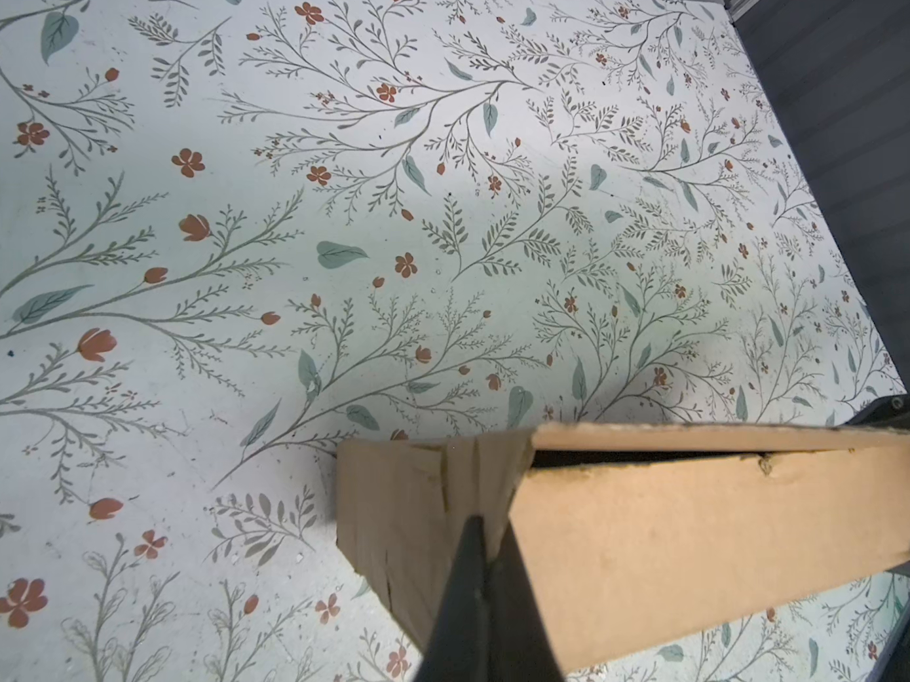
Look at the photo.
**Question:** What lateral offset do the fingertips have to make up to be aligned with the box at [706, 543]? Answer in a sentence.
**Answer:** Measured left/right from the fingertips, the box at [706, 543] sits 0.072 m to the right.

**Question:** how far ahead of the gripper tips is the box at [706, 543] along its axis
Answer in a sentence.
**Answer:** Looking down the gripper's axis, the fingertips are behind the box at [706, 543] by 0.030 m.

